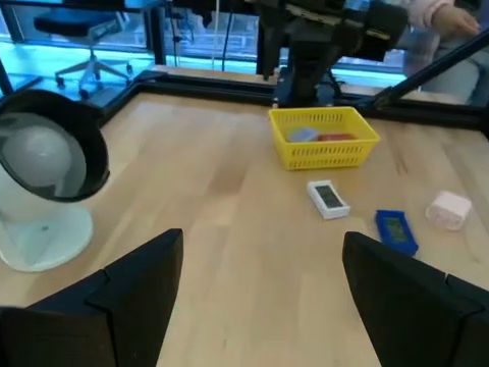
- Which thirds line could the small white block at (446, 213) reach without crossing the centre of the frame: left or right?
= right
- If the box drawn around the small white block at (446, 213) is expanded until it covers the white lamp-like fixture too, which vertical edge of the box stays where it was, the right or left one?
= right
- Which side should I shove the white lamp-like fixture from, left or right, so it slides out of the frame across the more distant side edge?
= left
